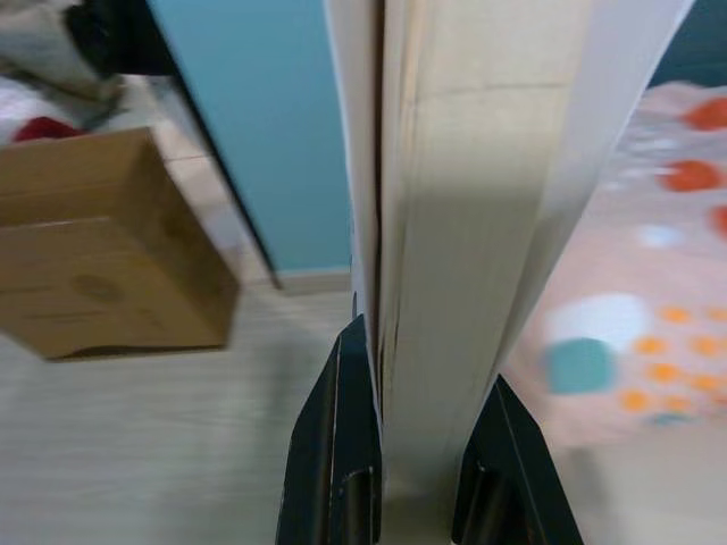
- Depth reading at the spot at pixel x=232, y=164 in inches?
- 32.0 in
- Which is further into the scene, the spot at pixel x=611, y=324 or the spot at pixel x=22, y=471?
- the spot at pixel x=22, y=471
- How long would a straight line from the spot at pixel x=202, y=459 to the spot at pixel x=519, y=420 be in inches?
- 35.6 in
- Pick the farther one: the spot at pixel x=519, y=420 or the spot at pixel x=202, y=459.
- the spot at pixel x=202, y=459
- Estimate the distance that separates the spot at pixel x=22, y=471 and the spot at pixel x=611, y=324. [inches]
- 41.9 in
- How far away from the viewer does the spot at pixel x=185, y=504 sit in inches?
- 31.9 in
